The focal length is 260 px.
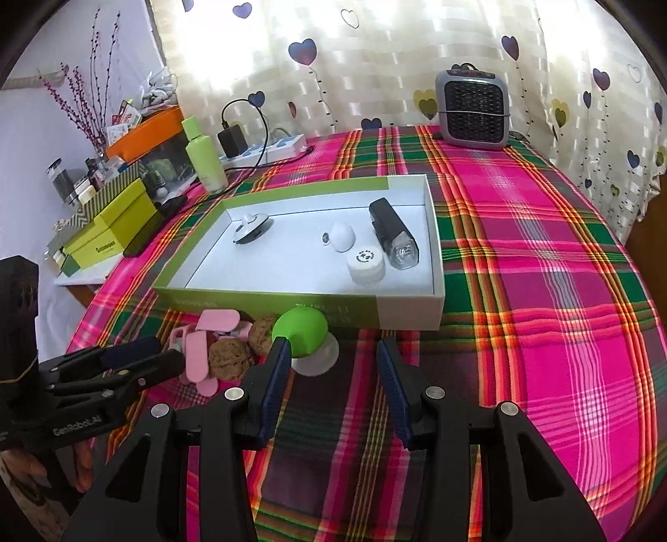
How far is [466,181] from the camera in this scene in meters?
0.257

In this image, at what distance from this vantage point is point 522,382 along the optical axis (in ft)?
0.356

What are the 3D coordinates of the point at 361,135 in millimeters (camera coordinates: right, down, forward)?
(59, -287, 453)

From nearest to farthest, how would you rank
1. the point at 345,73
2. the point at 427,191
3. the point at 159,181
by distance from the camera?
the point at 427,191 → the point at 345,73 → the point at 159,181

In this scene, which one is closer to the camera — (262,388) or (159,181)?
(262,388)

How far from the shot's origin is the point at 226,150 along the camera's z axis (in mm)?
467

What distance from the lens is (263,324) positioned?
0.156 m

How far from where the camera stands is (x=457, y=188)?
0.250 metres

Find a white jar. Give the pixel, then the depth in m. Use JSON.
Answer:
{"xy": [366, 265], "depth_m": 0.176}

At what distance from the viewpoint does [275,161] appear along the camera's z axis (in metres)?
0.446

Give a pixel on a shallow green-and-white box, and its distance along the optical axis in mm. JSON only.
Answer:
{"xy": [288, 303], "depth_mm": 155}

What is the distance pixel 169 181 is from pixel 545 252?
0.754 meters

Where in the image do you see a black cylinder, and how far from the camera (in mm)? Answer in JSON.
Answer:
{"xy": [392, 234], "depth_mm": 180}

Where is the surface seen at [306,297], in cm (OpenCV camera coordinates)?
(-1.5, 1.0, 14.8)

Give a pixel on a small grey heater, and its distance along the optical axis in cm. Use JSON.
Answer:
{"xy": [473, 111], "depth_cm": 27.6}

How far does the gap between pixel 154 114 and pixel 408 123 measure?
603 millimetres

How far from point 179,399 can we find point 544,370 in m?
0.250

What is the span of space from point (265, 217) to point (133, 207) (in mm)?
391

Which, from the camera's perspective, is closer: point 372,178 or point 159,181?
point 372,178

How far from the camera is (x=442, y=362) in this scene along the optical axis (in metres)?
0.134

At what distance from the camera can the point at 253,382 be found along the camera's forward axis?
8.4 cm
